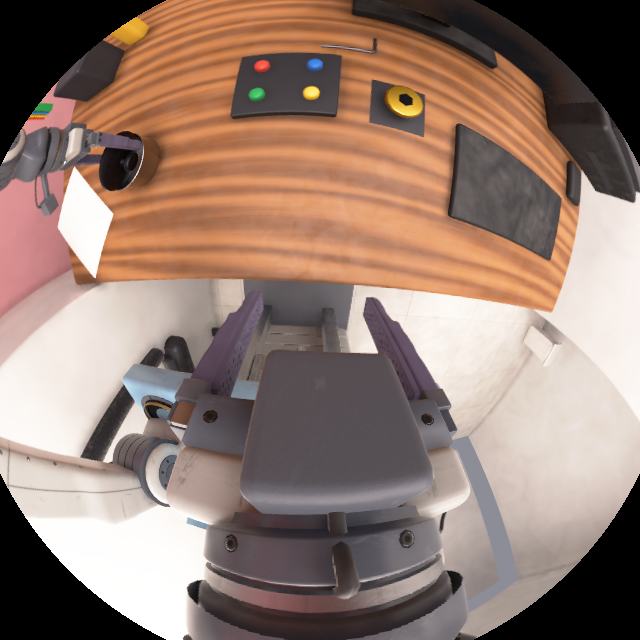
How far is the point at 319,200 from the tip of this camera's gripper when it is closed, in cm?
24.6

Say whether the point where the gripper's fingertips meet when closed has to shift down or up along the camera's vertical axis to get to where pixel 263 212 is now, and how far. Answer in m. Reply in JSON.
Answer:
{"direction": "up", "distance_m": 0.173}

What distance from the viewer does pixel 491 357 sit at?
1.598 meters

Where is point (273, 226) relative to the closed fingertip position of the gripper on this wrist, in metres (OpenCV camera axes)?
(-0.077, -0.150, 0.176)

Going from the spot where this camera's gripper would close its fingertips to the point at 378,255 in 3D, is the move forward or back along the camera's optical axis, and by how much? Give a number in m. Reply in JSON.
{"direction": "forward", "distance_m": 0.208}

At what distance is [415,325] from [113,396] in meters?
1.622

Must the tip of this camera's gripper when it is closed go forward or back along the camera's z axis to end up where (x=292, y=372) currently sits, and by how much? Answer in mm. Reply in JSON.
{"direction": "back", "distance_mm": 124}

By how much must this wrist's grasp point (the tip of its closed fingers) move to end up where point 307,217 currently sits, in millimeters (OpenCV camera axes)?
(-17, -163, 171)

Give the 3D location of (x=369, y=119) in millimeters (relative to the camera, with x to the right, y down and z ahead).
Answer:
(85, -344, 245)

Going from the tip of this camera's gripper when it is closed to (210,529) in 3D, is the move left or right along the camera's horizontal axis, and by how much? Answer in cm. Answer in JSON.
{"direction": "left", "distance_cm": 2.0}

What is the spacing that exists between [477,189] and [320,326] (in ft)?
2.973

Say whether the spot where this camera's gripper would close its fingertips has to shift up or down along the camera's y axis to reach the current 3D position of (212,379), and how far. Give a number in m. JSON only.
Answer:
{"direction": "down", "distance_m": 0.038}

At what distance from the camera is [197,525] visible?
11.07 inches

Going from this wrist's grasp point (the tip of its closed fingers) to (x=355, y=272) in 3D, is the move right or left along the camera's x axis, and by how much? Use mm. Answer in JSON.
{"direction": "right", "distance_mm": 72}

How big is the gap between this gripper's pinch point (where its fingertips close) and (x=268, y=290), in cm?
85.2

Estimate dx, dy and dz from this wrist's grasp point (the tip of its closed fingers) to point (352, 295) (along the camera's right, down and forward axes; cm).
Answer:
(15.9, -10.3, 83.6)

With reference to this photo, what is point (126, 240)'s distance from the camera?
321 millimetres

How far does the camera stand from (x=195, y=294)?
991 mm

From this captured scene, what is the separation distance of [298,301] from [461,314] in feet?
3.906

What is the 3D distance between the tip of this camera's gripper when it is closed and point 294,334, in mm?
858
